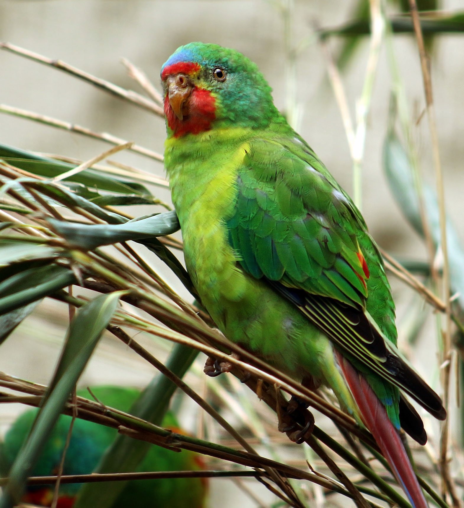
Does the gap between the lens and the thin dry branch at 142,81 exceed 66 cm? No
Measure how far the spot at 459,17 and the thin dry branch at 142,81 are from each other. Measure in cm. 12.3
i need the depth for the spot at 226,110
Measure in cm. 28.6
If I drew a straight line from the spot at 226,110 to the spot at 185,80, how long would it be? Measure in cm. 1.8
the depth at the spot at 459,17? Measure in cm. 30.7
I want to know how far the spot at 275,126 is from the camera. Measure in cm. 29.7
